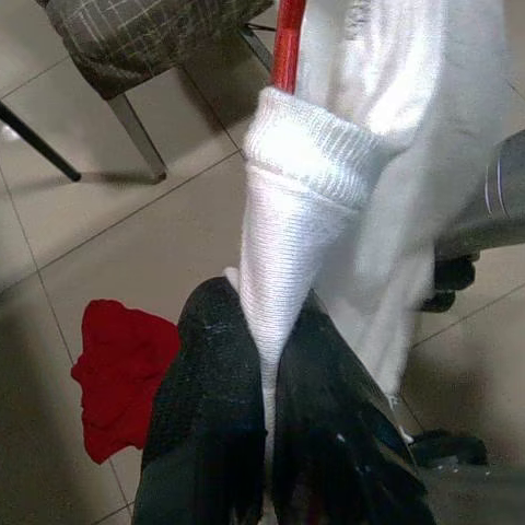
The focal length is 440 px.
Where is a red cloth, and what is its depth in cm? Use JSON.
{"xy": [129, 345], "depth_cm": 94.0}
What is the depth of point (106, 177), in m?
1.072
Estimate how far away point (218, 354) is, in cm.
6.4
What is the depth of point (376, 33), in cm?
8.3
